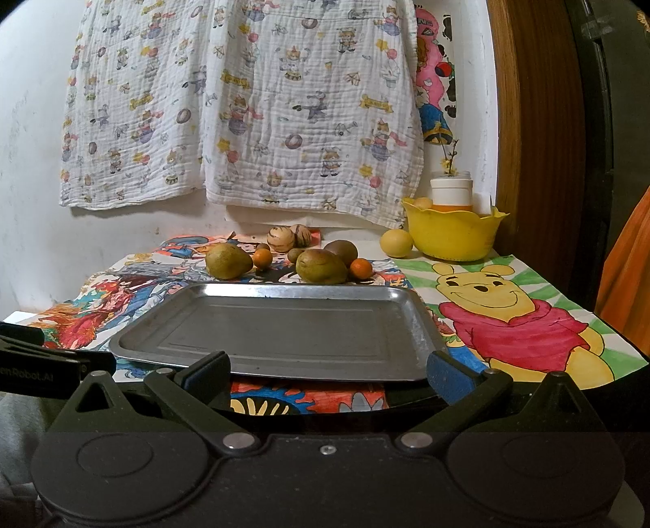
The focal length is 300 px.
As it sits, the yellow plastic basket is 3.6 inches tall.
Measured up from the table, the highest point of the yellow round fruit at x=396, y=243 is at 1.7 inches.
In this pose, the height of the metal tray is 0.7 inches.
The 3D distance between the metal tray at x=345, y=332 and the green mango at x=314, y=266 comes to 5.1 inches.
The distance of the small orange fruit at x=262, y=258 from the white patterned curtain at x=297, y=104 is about 13.6 inches.
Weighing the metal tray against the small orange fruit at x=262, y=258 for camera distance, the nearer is the metal tray.
